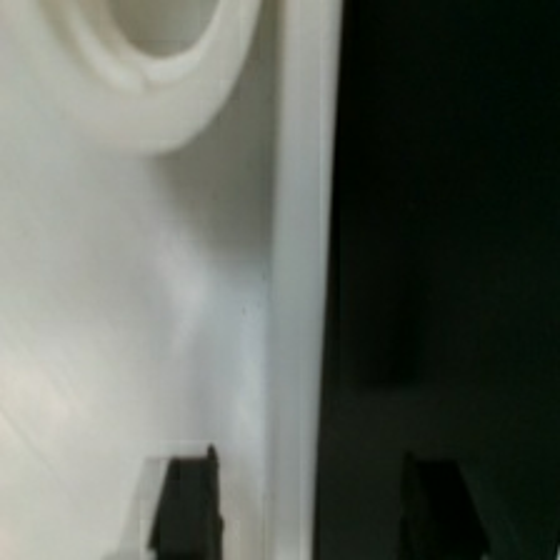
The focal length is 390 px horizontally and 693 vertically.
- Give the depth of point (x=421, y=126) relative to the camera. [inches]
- Approximately 4.7 inches
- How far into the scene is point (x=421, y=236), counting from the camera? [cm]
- Approximately 12.7 centimeters
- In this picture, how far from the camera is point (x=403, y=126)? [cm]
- Approximately 12.0 centimeters
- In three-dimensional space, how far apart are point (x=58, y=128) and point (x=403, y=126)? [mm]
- Approximately 104 millimeters
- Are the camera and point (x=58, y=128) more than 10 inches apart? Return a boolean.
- False
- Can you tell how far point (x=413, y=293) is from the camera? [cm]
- Approximately 13.1 centimeters
